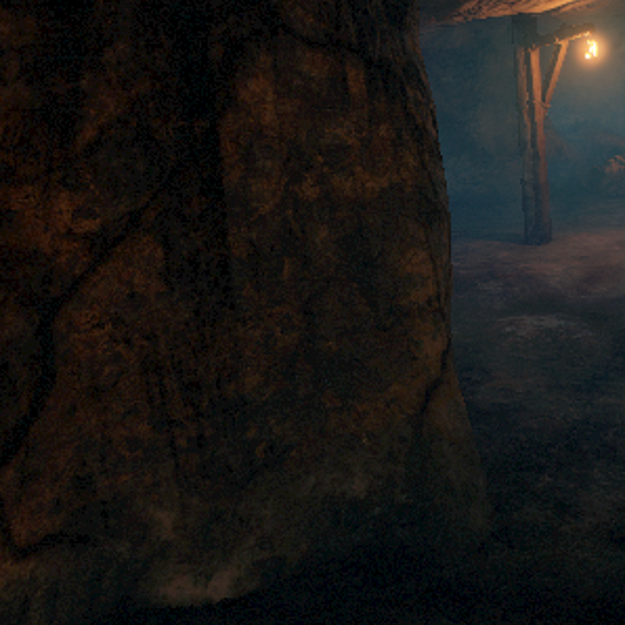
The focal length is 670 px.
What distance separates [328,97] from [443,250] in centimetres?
152

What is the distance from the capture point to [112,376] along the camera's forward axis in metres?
3.70

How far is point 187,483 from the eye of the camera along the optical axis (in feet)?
13.6

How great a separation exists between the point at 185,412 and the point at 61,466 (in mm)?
749

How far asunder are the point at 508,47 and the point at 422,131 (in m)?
15.6

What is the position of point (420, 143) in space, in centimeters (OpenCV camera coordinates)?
(76, -122, 473)

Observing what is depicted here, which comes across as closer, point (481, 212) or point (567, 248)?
point (567, 248)

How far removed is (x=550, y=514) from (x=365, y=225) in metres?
2.30

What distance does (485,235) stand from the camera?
617 inches

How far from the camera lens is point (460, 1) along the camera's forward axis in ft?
32.8

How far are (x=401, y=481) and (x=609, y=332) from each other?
4.86 m

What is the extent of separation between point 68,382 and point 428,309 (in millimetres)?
2497

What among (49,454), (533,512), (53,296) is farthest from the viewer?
(533,512)

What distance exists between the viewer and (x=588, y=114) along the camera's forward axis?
23.1 m

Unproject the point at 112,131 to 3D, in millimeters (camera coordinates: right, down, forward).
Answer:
(-1036, -939, 3309)

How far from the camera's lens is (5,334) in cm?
302

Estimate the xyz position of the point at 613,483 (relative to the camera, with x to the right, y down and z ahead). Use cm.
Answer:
(212, 117, 512)

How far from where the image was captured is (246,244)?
3.98 metres

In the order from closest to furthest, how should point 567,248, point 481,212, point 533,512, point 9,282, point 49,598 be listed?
point 9,282 → point 49,598 → point 533,512 → point 567,248 → point 481,212

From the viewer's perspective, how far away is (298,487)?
4.52 metres

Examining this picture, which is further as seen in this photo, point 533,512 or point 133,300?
point 533,512

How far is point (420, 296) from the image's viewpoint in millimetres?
4762

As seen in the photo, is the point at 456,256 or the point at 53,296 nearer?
the point at 53,296
